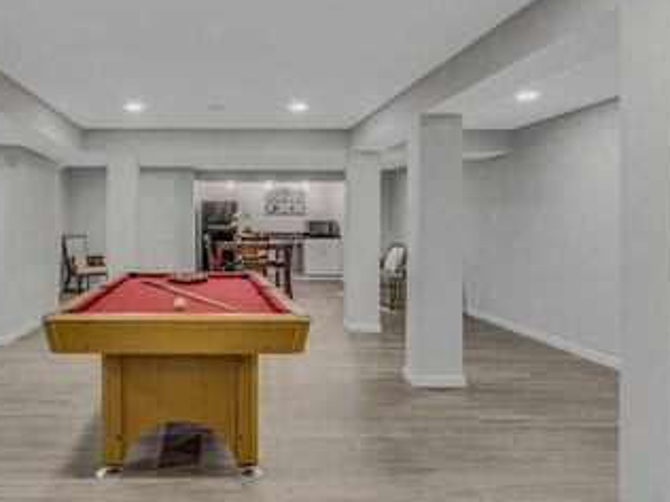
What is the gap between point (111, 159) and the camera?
18.5 ft

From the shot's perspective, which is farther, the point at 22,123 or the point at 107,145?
the point at 107,145

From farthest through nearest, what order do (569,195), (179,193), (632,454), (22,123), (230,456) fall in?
(179,193)
(569,195)
(22,123)
(230,456)
(632,454)

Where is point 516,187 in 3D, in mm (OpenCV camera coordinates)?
(2038, -790, 7154)

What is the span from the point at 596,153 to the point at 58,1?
506 centimetres

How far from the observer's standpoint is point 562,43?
2825mm

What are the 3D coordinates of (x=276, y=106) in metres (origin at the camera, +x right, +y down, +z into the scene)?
(-0.59, -1.36, 5.03)

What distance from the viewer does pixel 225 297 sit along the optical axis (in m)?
3.48

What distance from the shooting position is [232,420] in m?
2.90

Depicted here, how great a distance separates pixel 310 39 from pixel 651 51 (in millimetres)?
1674

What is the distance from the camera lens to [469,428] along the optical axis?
3.81 m

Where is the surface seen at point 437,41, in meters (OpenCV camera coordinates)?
(0.58, -1.29, 3.49)

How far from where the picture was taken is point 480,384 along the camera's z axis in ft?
15.9

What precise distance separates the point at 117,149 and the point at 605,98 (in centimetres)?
479

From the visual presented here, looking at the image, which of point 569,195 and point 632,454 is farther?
point 569,195

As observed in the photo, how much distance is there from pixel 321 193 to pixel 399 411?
10.1m

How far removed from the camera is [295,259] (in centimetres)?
1318

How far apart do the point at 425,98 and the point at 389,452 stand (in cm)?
256

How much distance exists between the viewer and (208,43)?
10.3 ft

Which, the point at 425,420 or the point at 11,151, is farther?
the point at 11,151

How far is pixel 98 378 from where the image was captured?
4.32 meters

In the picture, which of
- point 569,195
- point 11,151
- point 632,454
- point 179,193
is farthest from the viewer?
point 179,193

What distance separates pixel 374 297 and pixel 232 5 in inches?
188
